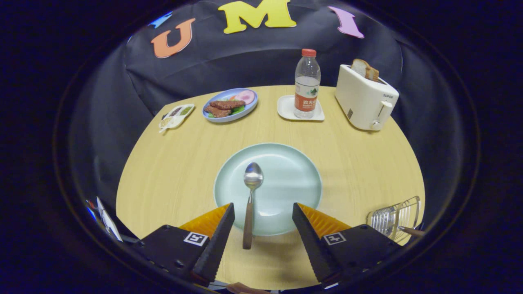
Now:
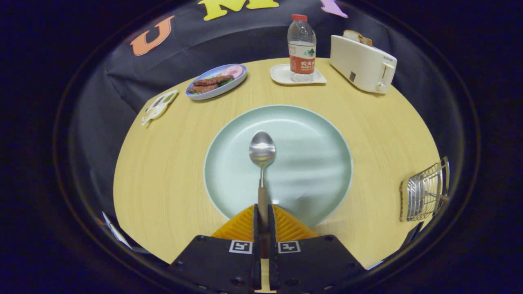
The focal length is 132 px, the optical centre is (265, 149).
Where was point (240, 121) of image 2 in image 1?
[245, 153]
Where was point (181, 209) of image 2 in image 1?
[189, 210]
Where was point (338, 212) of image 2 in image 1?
hidden
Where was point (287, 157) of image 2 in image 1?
[274, 184]
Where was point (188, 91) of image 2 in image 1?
[204, 110]
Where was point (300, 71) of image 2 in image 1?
[302, 109]
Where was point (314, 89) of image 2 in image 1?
[311, 125]
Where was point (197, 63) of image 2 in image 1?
[215, 79]
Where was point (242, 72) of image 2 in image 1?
[253, 99]
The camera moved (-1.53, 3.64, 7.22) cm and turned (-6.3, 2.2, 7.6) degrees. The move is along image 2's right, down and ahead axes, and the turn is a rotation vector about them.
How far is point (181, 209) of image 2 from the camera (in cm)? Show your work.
Same point in image 1: (189, 210)
Lens distortion: too large to triangulate
Depth by eye ≈ 16.8 cm
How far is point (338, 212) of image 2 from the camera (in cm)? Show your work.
Same point in image 1: hidden, so can't triangulate
Depth by eye ≈ 13.7 cm
